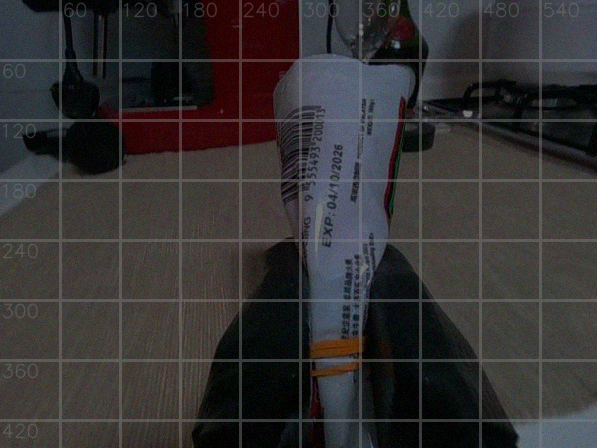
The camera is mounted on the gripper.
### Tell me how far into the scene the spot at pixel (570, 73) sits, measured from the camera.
Roughly 0.425 m.

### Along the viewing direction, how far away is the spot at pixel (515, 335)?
0.141 m.

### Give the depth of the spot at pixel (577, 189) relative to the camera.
About 0.267 m.

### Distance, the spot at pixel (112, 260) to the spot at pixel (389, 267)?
It comes to 0.163 m.

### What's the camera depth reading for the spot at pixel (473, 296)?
Somewhere near 0.161 m.

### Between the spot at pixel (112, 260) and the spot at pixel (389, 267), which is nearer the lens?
The spot at pixel (389, 267) is closer.

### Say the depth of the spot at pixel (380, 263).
Maybe 0.081 m.

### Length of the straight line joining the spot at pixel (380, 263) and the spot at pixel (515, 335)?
0.093 m

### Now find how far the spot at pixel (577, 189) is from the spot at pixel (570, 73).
Roughly 0.239 m in a straight line.

